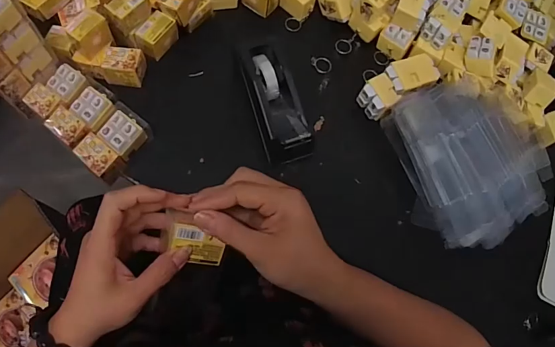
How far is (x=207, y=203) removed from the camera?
0.328 m

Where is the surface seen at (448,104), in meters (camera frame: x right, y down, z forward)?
(0.221, -0.082, 0.491)

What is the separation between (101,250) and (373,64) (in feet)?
1.480

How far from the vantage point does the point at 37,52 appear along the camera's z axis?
0.436 meters

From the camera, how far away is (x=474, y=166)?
483mm

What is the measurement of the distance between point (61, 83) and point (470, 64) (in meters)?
0.561

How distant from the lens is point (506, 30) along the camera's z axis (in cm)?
52.4

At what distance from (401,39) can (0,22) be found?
0.517 metres

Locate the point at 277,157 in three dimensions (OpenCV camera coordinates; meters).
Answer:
(0.000, -0.019, 0.506)

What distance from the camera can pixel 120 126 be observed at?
46.7 centimetres

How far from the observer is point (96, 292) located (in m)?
0.295

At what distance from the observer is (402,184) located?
0.523 m

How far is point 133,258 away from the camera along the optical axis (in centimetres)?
36.5

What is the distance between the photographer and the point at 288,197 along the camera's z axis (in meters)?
0.326

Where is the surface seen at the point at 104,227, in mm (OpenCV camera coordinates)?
(-129, 42, 291)

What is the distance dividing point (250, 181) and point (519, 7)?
49.2cm
